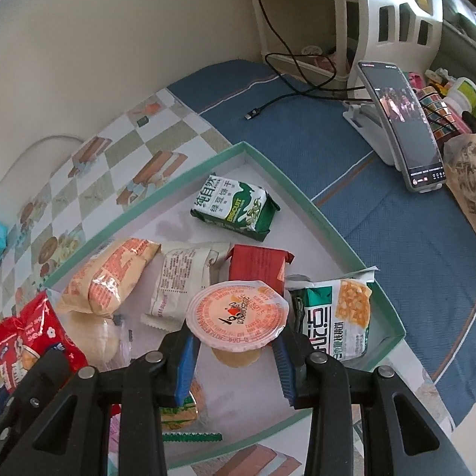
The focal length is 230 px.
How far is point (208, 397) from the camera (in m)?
0.162
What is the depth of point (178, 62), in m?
0.337
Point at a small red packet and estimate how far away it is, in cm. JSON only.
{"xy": [259, 264], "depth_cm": 16.7}
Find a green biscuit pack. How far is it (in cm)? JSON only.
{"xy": [235, 208], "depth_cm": 19.1}
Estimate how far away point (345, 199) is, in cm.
20.5
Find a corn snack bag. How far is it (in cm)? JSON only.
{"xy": [338, 319], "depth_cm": 13.5}
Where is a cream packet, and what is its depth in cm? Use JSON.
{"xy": [188, 277], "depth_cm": 18.2}
